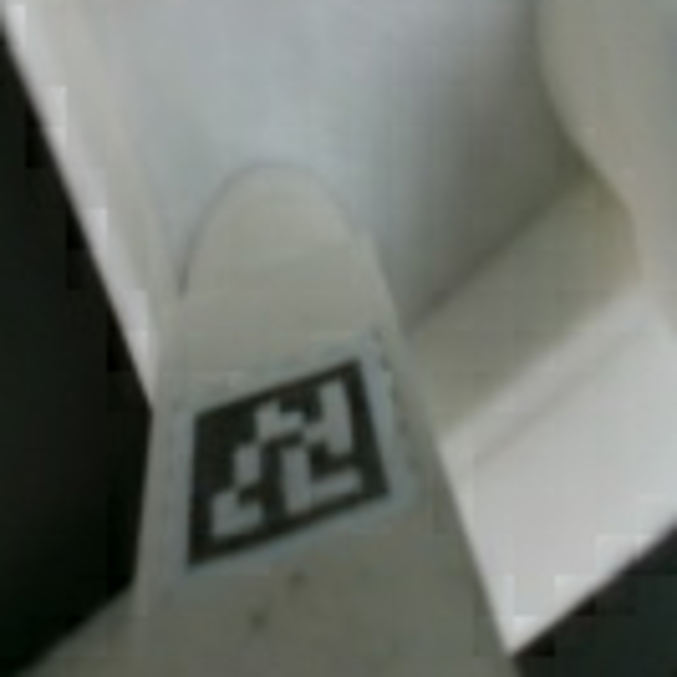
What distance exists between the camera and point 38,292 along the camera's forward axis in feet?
0.46

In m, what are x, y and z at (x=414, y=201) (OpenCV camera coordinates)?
(0.013, -0.014, 0.143)

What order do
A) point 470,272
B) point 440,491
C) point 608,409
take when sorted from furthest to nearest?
point 470,272, point 608,409, point 440,491

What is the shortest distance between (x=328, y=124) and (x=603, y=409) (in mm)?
51

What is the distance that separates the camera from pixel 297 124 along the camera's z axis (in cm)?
13.7

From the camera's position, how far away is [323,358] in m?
0.10

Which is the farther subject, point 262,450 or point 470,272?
point 470,272

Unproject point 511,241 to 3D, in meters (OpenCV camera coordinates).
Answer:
(0.031, -0.010, 0.147)

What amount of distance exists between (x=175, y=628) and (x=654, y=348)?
8.2 cm

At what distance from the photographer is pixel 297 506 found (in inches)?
3.18

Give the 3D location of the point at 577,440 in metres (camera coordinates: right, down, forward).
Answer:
(0.036, 0.009, 0.127)

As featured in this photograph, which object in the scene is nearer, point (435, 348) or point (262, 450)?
point (262, 450)

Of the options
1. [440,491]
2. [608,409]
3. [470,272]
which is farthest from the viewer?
[470,272]

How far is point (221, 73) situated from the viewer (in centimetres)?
13.4

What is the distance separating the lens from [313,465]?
0.08 m

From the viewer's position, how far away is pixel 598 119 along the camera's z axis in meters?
0.12

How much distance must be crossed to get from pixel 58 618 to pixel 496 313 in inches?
3.51

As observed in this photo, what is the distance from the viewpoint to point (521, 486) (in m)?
0.13

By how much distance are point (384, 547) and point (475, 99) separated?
78 mm

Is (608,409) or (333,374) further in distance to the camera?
(608,409)

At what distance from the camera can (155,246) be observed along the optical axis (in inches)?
5.18

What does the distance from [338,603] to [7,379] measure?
0.309 feet

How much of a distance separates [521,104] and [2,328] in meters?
0.09
